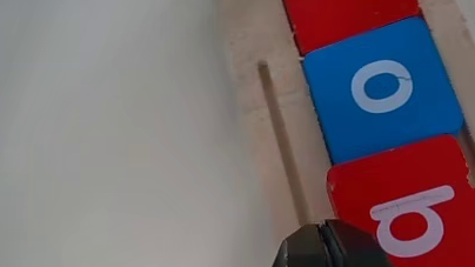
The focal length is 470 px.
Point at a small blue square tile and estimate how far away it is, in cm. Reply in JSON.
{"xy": [382, 93], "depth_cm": 11.3}
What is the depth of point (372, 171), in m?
0.107
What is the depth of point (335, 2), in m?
0.123
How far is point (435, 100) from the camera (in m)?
0.110
